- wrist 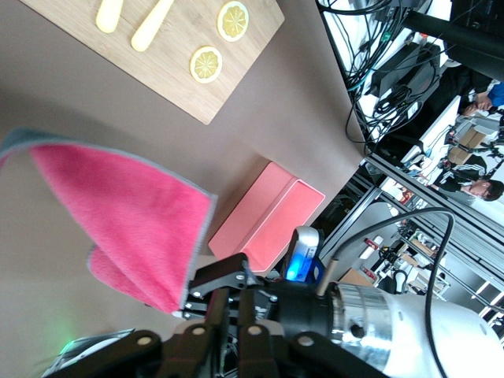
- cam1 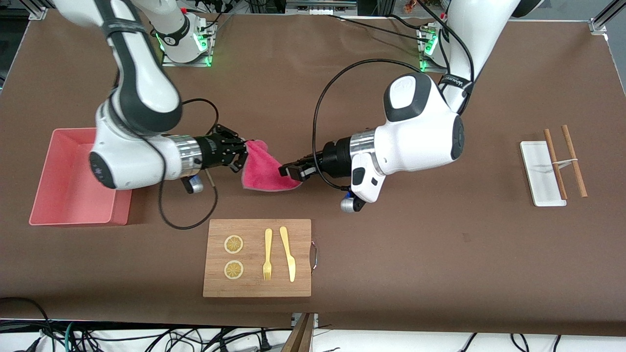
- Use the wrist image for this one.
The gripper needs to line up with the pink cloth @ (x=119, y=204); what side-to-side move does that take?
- Close to 14.8 centimeters to the left.
